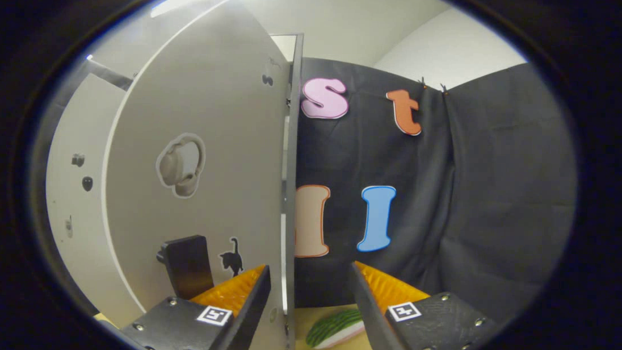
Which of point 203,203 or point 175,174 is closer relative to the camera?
point 175,174

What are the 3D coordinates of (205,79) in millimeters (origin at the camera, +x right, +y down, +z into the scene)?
(-88, -94, 115)

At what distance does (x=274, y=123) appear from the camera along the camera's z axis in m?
0.273

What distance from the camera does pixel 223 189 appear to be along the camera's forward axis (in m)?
0.154

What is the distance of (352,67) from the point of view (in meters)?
0.749

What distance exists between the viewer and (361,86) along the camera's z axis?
73.6 cm

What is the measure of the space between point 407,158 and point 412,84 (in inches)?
20.84

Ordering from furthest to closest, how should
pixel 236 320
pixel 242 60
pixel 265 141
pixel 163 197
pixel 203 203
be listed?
1. pixel 265 141
2. pixel 242 60
3. pixel 203 203
4. pixel 163 197
5. pixel 236 320

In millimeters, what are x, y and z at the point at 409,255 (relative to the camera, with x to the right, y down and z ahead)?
(474, 419, 692)

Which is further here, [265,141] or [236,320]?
[265,141]

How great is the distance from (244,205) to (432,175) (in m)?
0.855

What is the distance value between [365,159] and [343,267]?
0.513 meters

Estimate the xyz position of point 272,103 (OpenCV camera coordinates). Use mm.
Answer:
(-59, -127, 261)

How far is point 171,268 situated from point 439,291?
1153 millimetres

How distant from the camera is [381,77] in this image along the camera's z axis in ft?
2.519

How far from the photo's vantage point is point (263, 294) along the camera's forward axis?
0.101 meters

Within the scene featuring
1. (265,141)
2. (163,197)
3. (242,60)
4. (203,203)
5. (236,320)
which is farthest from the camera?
(265,141)

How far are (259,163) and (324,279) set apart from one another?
0.665 meters

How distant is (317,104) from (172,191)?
2.266 ft

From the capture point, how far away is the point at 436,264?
2.291 feet

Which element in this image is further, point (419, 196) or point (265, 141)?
point (419, 196)

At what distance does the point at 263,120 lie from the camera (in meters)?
0.234

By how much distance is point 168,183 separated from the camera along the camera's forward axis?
9.1cm
